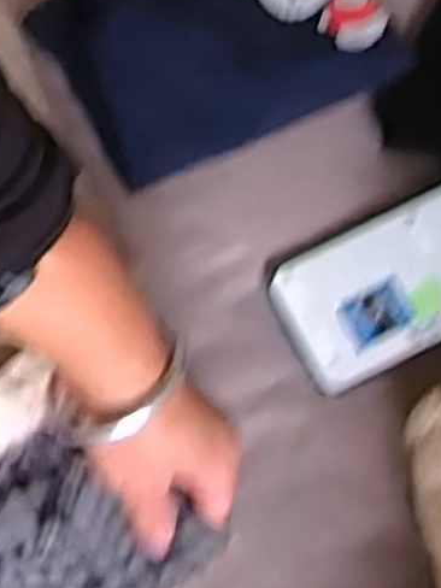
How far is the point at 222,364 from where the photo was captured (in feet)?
1.711

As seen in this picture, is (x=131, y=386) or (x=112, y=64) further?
(x=112, y=64)

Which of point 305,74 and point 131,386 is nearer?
point 131,386

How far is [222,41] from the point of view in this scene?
1.705ft

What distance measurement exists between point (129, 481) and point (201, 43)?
9.65 inches

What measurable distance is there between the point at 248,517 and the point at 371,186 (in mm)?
199

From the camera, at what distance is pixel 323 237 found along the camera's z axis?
540 mm

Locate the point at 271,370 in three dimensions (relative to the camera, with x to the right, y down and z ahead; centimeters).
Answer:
(2.8, 4.1, 52.5)

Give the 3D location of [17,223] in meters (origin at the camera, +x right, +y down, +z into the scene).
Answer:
(-0.070, -0.024, 0.315)

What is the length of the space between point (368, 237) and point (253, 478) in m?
0.149

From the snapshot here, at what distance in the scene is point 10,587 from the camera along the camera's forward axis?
437mm

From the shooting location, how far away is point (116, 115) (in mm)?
507

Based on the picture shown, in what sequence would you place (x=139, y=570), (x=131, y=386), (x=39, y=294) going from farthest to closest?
(x=139, y=570)
(x=131, y=386)
(x=39, y=294)

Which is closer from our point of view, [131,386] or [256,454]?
[131,386]

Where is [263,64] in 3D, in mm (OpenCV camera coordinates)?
(25, -131, 523)

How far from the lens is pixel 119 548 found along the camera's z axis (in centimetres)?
44.8

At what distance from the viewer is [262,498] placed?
51.4cm

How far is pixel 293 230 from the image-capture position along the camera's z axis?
54.0cm

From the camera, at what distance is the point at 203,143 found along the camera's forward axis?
1.688 feet

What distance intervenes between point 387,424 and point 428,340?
0.052m

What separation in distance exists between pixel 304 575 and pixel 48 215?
27.1cm

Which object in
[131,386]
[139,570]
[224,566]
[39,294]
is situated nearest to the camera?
[39,294]

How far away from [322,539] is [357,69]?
26.2 cm
